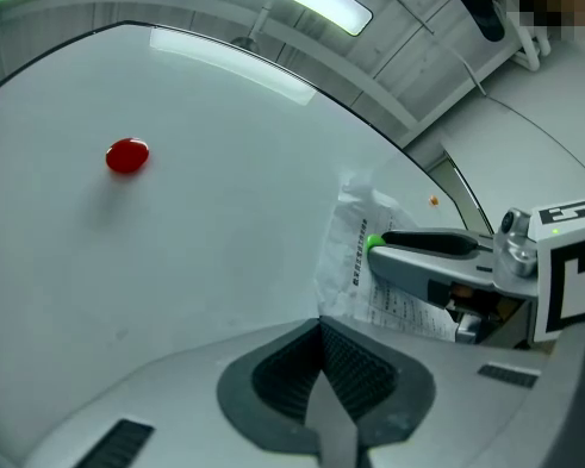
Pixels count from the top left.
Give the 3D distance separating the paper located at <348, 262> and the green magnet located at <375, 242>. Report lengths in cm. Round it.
about 4 centimetres
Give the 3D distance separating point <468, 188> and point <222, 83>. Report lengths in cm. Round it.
about 175 centimetres
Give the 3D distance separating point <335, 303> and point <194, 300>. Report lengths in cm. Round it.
about 9 centimetres
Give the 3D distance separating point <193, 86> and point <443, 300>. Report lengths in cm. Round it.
about 32 centimetres
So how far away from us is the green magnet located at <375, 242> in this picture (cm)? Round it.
about 16 centimetres
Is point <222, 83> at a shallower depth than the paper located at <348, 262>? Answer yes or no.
no
